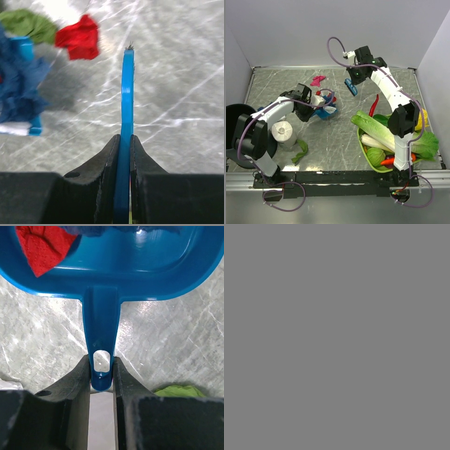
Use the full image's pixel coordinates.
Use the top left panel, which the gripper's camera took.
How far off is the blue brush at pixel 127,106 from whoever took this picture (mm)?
Around 141 millimeters.

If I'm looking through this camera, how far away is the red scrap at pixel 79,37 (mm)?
I'd estimate 287 millimeters.

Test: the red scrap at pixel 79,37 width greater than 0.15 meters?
No

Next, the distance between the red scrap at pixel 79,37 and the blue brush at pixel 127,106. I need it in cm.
Estimated: 19.8 centimeters.

